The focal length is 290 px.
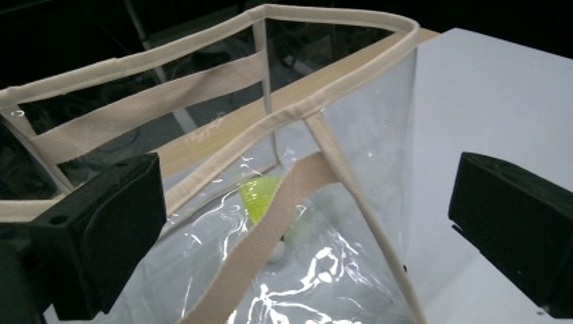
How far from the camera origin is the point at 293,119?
170 millimetres

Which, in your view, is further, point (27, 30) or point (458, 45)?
point (27, 30)

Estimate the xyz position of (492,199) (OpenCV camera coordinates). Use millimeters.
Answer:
(54, 10, 76)

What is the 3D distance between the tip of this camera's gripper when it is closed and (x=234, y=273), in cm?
7.4

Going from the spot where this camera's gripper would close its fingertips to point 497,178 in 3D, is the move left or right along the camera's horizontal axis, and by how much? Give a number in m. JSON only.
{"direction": "right", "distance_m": 0.044}

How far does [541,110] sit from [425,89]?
0.15 m

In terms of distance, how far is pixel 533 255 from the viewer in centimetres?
6.8

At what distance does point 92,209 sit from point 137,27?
1.61m

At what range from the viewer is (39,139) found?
0.20 meters

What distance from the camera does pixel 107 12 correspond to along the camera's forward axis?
1403 millimetres

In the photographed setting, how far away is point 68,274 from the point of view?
0.06 m

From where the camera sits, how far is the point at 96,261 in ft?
0.20

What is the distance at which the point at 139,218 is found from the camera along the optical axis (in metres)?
0.07

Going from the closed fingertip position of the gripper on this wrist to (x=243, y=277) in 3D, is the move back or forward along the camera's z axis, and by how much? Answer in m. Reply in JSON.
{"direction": "forward", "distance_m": 0.042}

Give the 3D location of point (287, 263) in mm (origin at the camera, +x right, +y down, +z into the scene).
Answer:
(0, 102, 294)

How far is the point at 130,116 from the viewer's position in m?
0.24

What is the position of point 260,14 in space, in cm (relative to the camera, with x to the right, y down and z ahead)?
(-2.1, -11.5, 22.7)

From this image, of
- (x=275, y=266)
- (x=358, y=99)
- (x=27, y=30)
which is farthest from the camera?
(x=27, y=30)

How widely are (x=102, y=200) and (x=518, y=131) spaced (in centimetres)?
47.2

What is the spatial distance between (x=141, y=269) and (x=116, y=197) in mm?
291

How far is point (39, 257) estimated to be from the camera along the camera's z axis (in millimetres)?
56

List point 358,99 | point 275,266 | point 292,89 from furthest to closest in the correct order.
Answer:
1. point 292,89
2. point 358,99
3. point 275,266

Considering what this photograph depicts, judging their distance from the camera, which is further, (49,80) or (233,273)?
(49,80)

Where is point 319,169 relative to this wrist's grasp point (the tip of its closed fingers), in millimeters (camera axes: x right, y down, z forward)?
(11, -3, 74)

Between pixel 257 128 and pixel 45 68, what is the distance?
5.634 feet

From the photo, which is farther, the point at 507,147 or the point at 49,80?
the point at 507,147

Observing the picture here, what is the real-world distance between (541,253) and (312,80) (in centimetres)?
52.1
